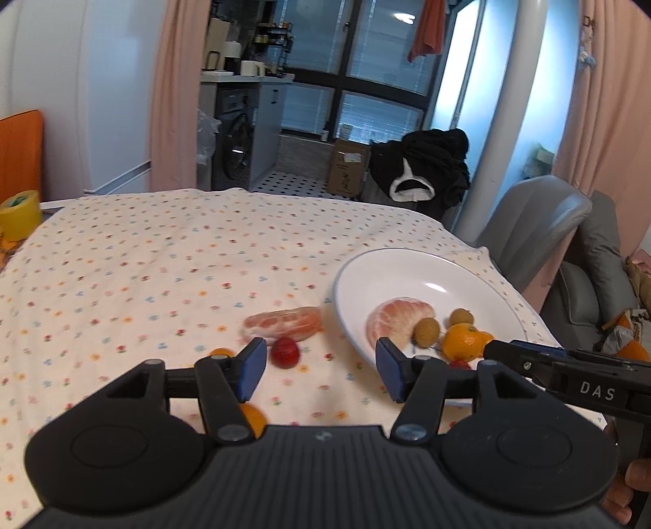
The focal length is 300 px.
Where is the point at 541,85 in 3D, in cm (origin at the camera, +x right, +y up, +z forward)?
(90.4, 77.0, 81.4)

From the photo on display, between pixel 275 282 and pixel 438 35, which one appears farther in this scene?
pixel 438 35

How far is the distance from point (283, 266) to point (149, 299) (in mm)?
150

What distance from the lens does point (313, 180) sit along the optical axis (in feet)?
8.794

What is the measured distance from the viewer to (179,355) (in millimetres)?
219

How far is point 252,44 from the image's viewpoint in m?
2.075

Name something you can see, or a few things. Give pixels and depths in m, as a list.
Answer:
- flower-print cloth [163,261]: 0.300 m
- red fruit [286,352]: 0.226 m

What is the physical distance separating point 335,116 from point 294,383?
271.5cm

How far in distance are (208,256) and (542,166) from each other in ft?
4.474

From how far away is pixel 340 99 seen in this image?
7.876 ft

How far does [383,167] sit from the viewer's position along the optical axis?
114.2 centimetres

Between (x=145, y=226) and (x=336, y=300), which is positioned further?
(x=145, y=226)

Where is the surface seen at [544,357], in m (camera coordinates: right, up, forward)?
(0.132, -0.051, 0.139)

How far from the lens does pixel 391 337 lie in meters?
0.255

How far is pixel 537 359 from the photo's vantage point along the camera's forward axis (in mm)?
144

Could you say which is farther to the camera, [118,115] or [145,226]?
[118,115]

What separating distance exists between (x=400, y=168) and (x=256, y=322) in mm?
1060

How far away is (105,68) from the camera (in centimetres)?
56.6
